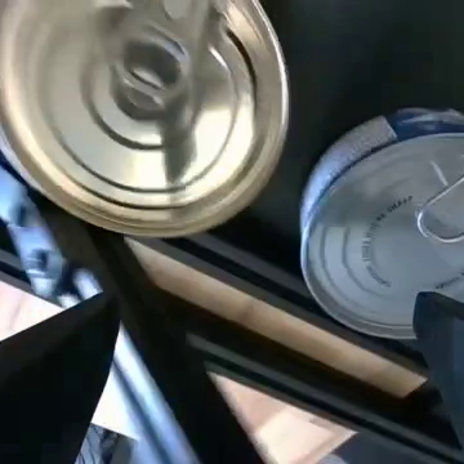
In this photo, the way the silver tin at 431,204 must go, left or right, to reach the silver lid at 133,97 is left.
the on-screen vertical direction for getting the silver lid to the silver tin at 431,204 is down
